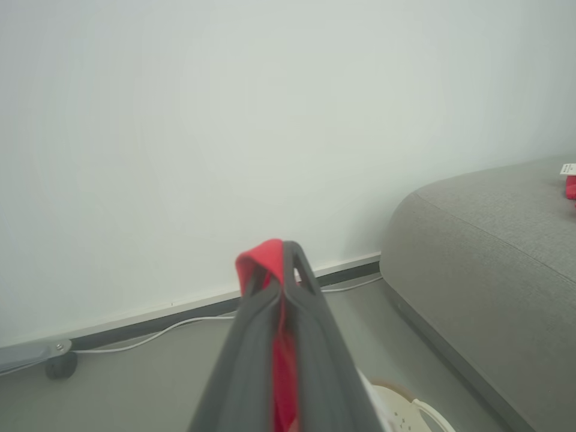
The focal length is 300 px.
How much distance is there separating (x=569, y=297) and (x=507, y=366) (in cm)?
14.7

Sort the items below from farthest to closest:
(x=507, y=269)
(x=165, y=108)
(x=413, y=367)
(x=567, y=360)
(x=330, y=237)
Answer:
(x=330, y=237)
(x=413, y=367)
(x=165, y=108)
(x=507, y=269)
(x=567, y=360)

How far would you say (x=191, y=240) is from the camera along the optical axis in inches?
25.16

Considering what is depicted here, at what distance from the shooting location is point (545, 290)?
37.4 cm

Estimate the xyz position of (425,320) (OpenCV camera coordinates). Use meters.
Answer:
(0.287, 0.218, 0.618)

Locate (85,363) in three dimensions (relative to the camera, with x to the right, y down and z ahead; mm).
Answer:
(-445, 326, 636)

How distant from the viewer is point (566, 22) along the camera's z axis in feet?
2.102

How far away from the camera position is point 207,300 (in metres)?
0.729

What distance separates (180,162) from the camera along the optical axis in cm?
54.7

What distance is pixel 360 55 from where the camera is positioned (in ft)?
1.825

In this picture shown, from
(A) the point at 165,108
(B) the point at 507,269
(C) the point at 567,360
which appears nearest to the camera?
(C) the point at 567,360

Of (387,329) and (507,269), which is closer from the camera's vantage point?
(507,269)

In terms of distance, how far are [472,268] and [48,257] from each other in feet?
2.480

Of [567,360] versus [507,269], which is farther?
[507,269]

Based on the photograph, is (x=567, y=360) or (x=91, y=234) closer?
(x=567, y=360)

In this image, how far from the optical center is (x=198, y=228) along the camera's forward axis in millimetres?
630

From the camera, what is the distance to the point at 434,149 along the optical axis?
0.740 metres

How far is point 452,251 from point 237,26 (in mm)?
521

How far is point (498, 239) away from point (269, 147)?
0.424 metres

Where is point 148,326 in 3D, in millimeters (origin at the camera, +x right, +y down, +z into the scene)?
(-334, 264, 702)

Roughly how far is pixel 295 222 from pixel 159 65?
42.6cm

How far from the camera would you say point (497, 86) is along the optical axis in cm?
69.2

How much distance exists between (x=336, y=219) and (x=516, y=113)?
21.90 inches
